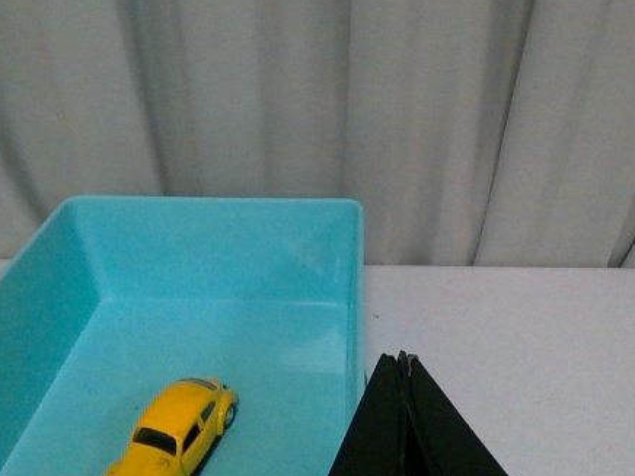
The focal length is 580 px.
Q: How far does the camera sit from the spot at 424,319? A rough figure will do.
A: Approx. 20 inches
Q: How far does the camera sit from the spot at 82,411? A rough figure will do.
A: Approx. 16 inches
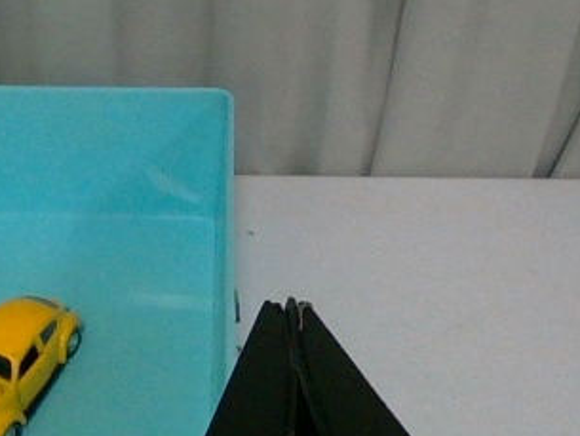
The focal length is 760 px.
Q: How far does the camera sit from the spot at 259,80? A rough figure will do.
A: Approx. 22 inches
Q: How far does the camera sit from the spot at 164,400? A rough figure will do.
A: Approx. 16 inches
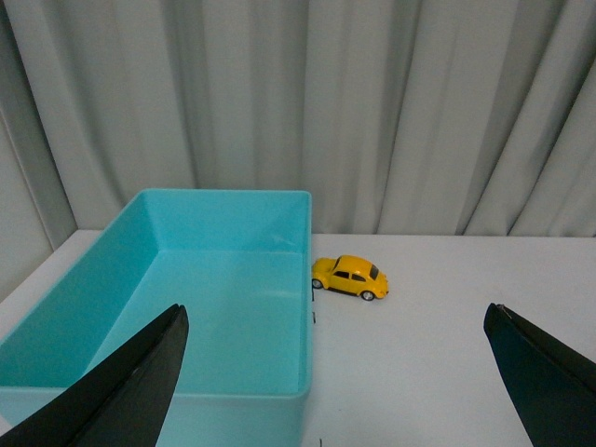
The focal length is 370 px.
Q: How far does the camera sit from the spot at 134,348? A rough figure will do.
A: Approx. 3 inches
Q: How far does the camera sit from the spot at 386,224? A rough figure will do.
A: Approx. 24 inches
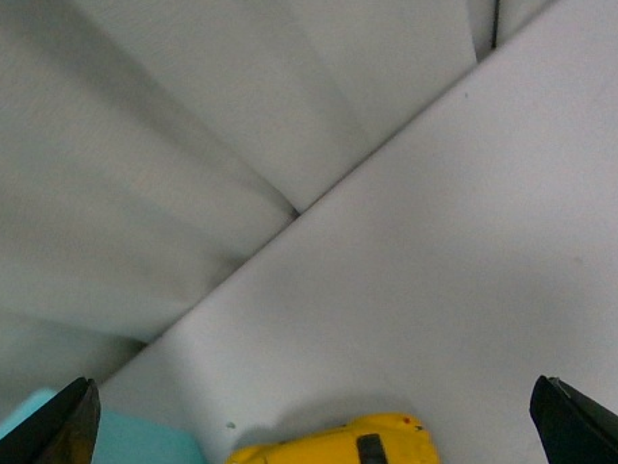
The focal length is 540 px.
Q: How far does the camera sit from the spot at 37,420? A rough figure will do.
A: Approx. 3 inches
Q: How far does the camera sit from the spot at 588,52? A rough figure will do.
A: Approx. 11 inches
